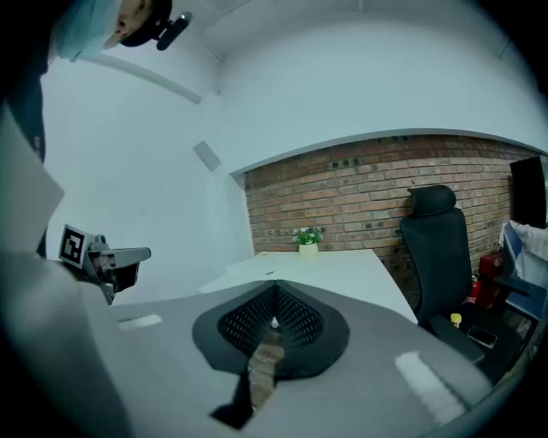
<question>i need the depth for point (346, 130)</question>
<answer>The camera is 57.8 cm from point (346, 130).</answer>
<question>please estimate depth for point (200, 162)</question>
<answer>87.9 cm from the camera.</answer>
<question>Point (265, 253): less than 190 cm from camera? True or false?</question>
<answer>true</answer>
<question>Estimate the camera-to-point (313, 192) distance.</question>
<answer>It's about 83.6 cm away.</answer>
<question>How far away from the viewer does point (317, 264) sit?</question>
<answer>I'd estimate 65.0 cm.</answer>
